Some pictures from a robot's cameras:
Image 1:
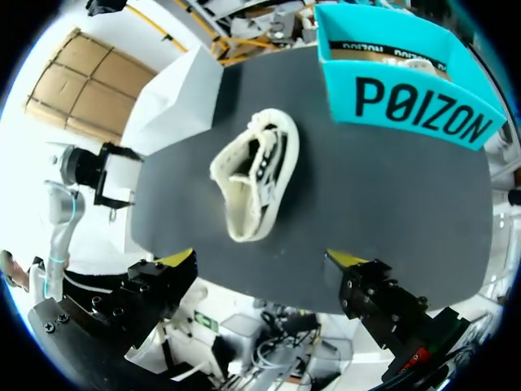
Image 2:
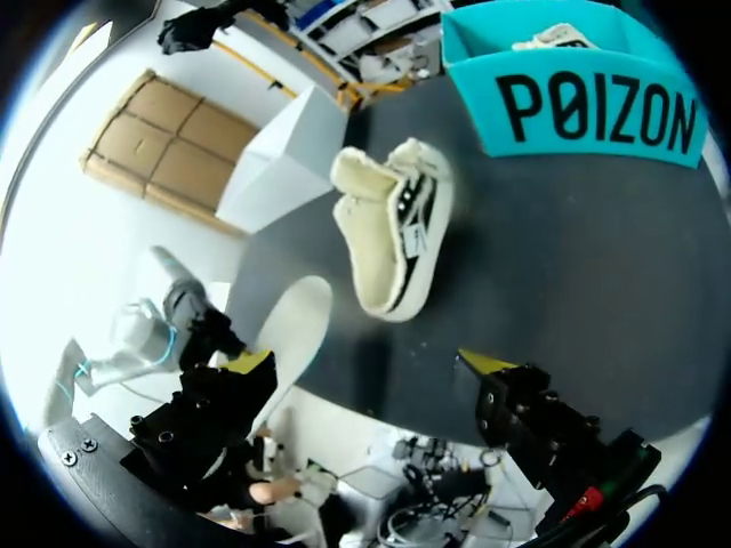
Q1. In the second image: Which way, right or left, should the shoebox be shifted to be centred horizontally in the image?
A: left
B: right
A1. A

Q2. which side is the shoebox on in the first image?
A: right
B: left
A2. A

